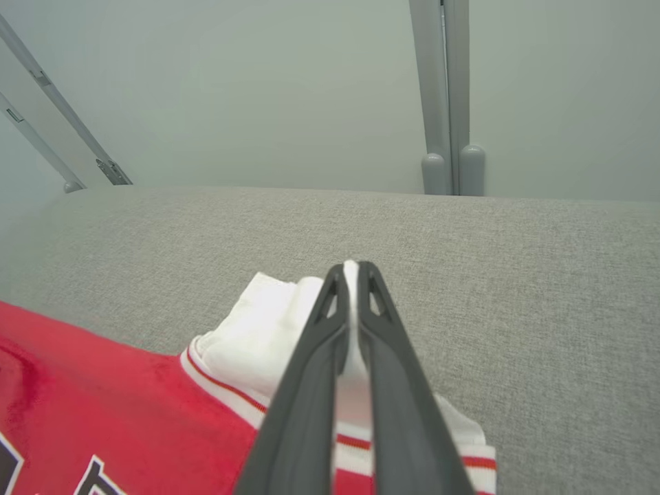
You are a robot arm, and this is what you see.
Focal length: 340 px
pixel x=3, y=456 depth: 20.0 centimeters.
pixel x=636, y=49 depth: 35.4 centimeters.
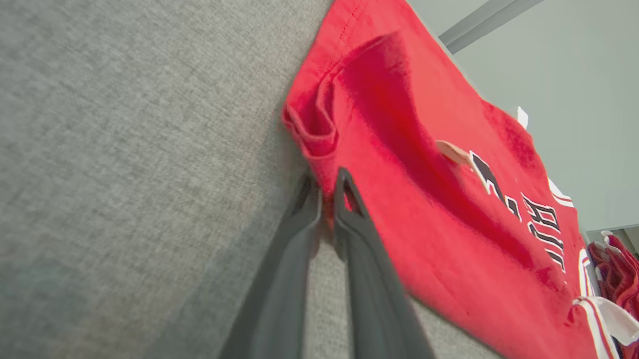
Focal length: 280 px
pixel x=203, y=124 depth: 9.0 centimeters.
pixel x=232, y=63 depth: 10.2 centimeters.
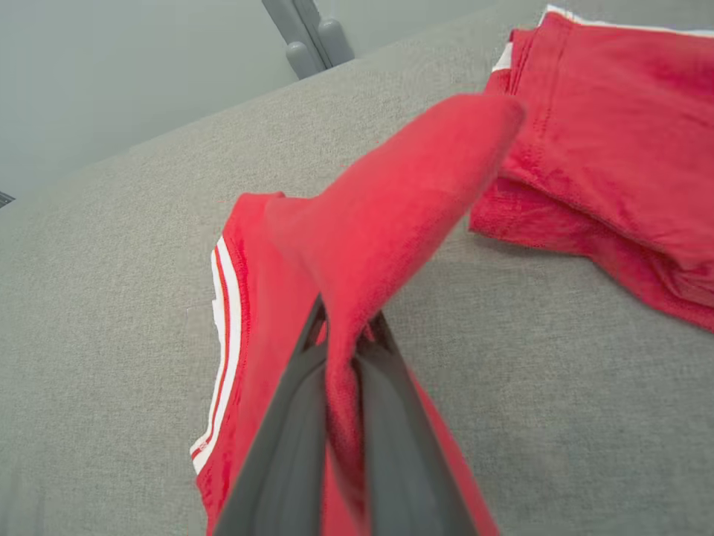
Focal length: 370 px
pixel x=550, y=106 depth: 18.4 centimeters.
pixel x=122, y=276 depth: 31.6 centimeters.
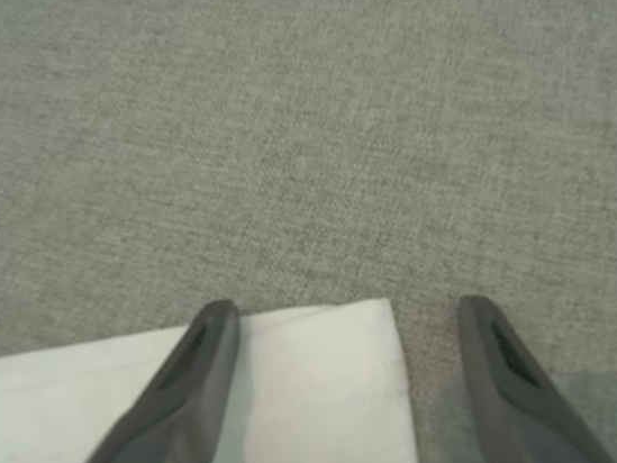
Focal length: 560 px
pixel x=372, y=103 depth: 11.5 centimeters.
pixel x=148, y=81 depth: 12.8 centimeters.
